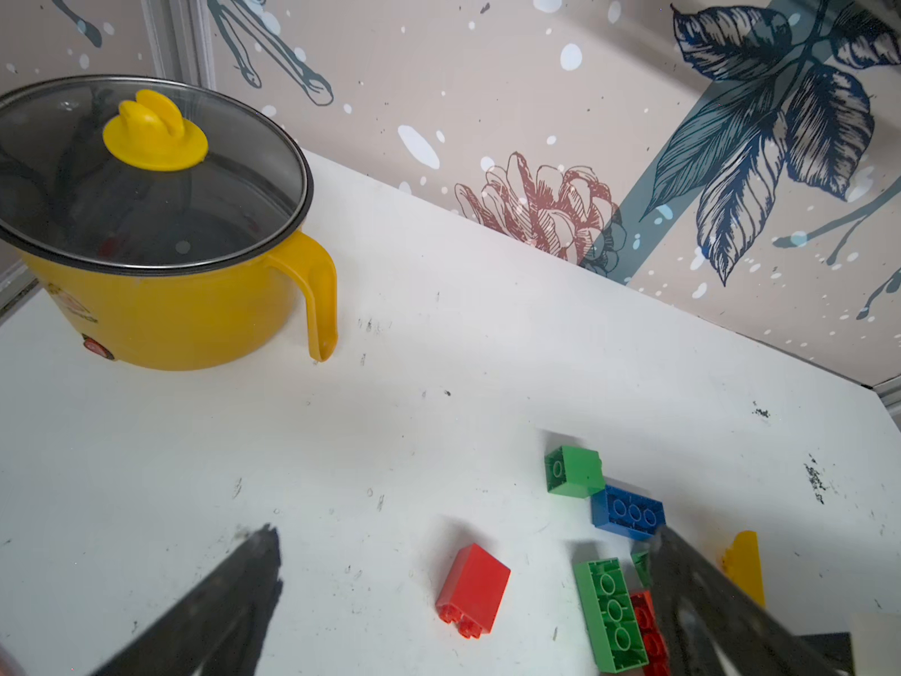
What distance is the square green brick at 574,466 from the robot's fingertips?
That's about 10.3 inches.
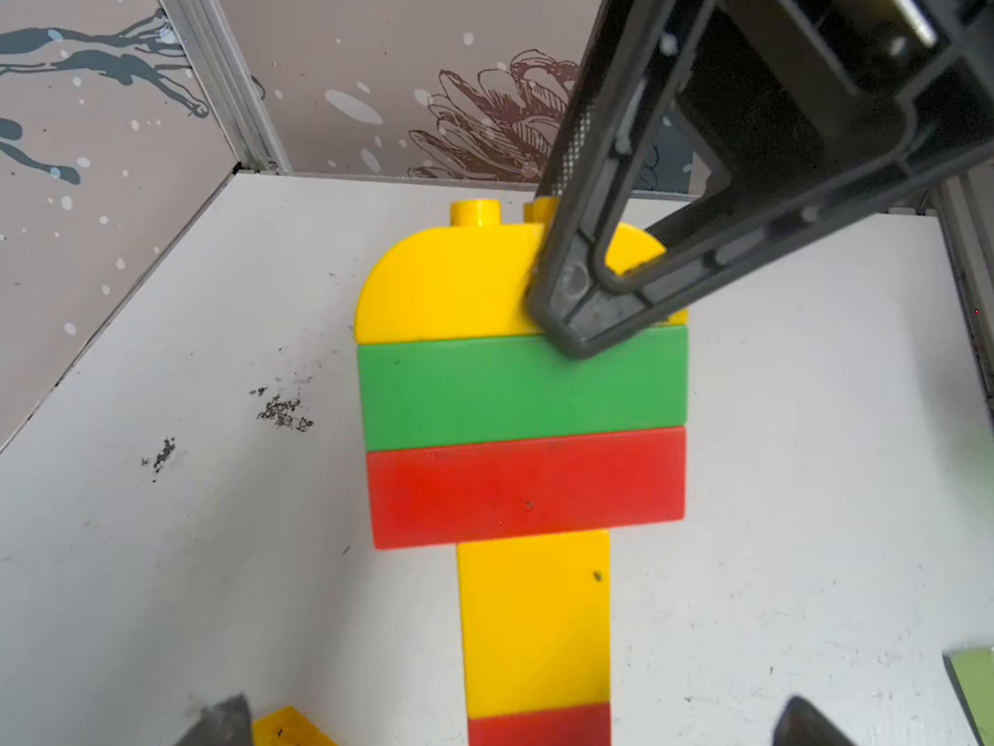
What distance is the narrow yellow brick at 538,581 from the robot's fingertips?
That's about 1.2 inches.
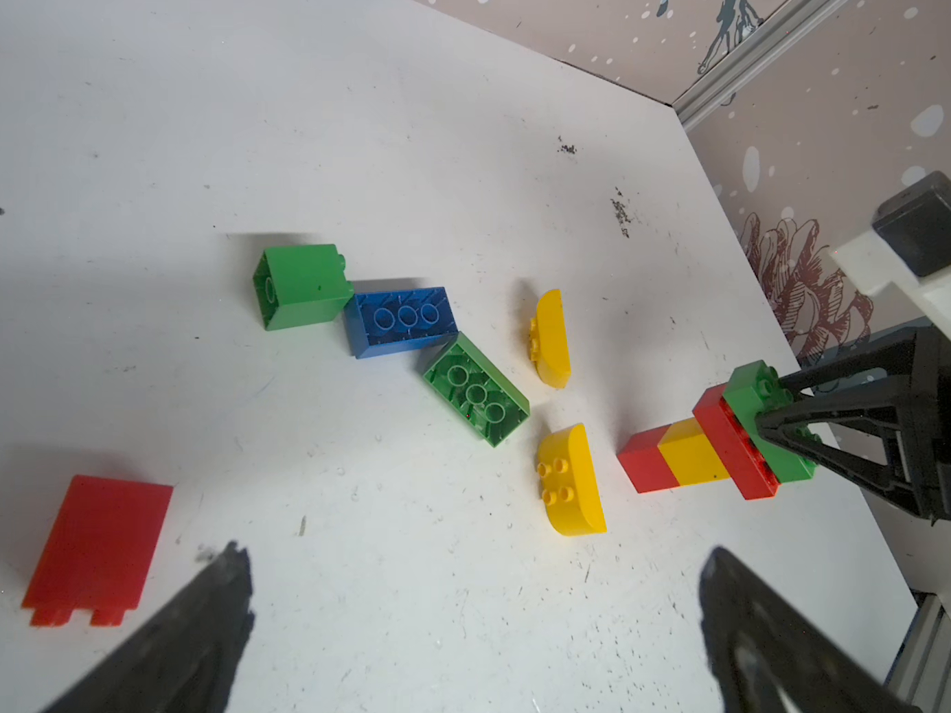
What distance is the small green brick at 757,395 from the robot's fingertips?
That's about 10.1 inches.
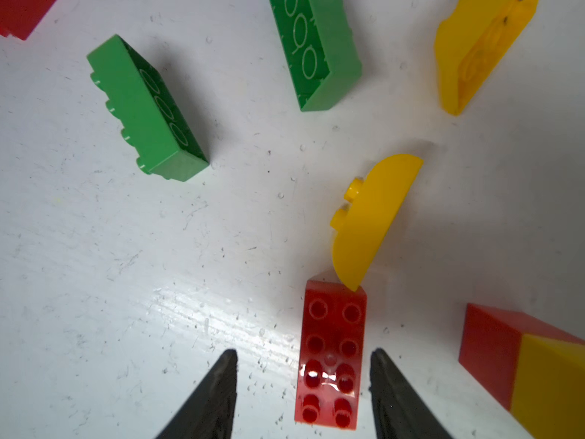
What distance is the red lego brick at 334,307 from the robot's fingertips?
That's about 1.1 inches.
